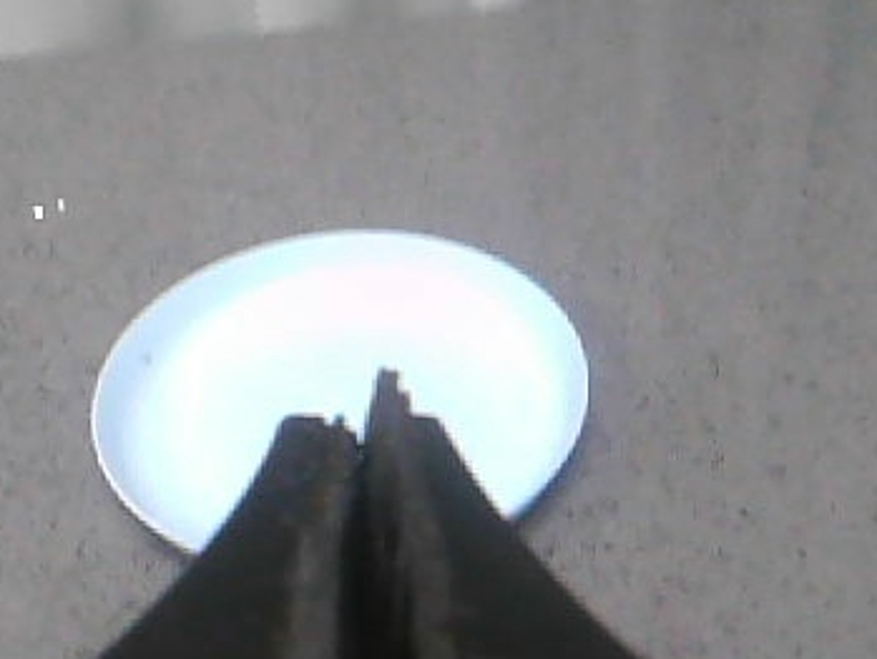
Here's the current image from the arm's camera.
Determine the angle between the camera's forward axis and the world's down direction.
50 deg
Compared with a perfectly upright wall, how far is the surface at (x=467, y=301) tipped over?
53 deg
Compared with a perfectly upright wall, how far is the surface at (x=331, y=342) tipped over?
88 deg
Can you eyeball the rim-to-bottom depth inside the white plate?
0.017m
